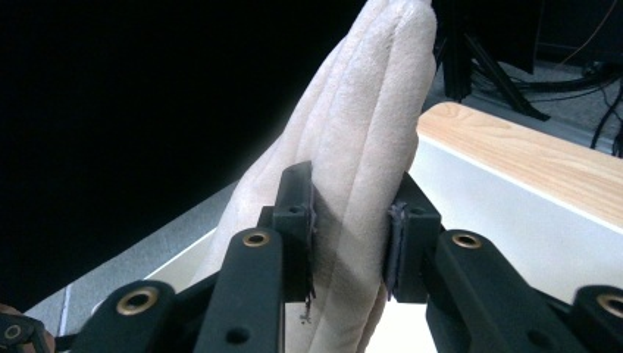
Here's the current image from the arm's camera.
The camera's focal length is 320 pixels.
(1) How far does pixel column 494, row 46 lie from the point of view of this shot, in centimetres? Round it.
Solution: 123 cm
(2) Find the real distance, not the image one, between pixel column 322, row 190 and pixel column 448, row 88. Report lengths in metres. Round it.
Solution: 1.50 m
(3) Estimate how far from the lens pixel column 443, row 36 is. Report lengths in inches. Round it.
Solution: 50 in
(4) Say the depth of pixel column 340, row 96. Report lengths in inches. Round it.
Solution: 3 in
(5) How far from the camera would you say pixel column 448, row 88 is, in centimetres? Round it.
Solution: 140 cm
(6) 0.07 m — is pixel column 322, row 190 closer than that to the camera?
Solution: no
